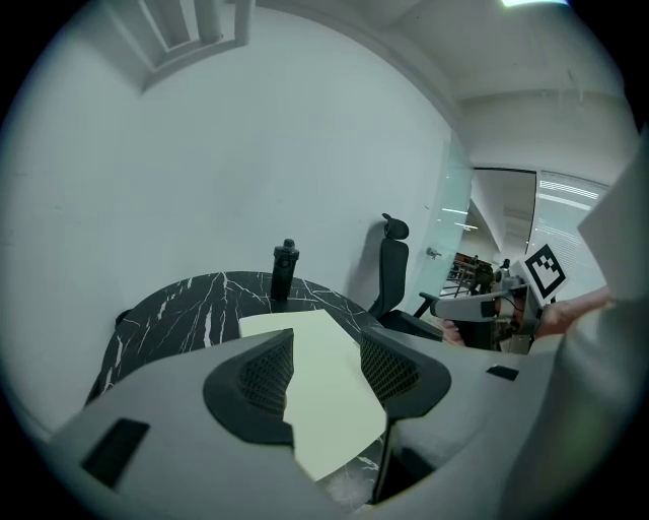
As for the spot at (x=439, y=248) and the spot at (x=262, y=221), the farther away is the spot at (x=439, y=248).
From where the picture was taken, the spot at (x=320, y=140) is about 85 cm away.
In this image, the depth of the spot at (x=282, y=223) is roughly 90 cm.
